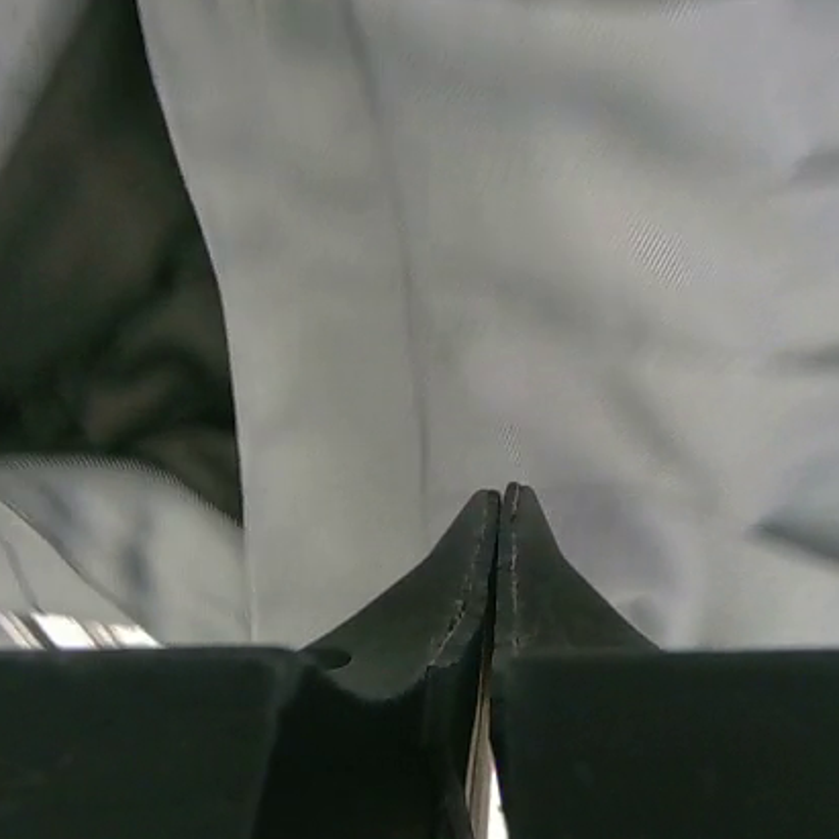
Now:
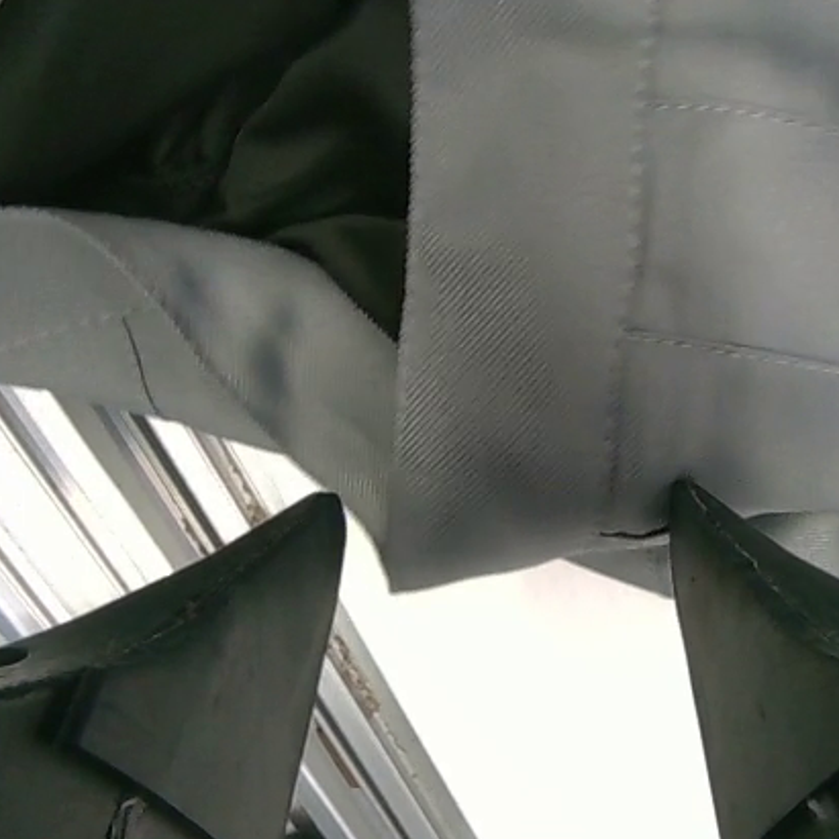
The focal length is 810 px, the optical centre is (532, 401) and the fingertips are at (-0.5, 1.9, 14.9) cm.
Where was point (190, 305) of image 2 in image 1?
[61, 525]
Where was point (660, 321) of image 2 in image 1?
[448, 484]
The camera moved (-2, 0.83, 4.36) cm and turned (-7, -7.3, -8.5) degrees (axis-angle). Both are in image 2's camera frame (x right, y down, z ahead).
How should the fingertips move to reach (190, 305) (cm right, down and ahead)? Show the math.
Match in image 1: (61, 525)
Lens distortion: small
Corrected for the turn = (61, 525) rotated by (7, 7.3, 8.5) degrees = (187, 362)
Shift in y = 362 - 305 = 57 px
Pixels from centre = 362 - 401 = -39 px
Depth = (focal length × move down - pixels from centre × move ahead) / shift = (810 × 0.83 - (-39) × 4.36) / 57 = (672.3 - (-170.04)) / 57 = 842.34 / 57 = 14.8 cm
Right of the camera = (x - centre x) × depth / focal length = (190 - 532) × 14.8 / 810 = -6.2 cm
Down from the camera = (y - centre y) × depth / focal length = (305 - 401) × 14.8 / 810 = -1.8 cm
Offset = (right, down, depth) - fingertips = (-6.2, -1.8, 14.8) - (-0.5, 1.9, 14.9) = (-5.7, -3.7, -0.1) cm
If I closed now, would that point be between the fingertips? no
